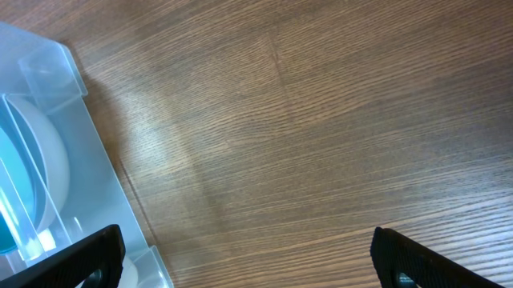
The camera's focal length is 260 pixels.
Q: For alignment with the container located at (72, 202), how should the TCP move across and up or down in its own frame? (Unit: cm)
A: Go 17.8 cm to the left and 8.6 cm down.
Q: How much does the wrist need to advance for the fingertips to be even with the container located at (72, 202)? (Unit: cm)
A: 13.1 cm or so.
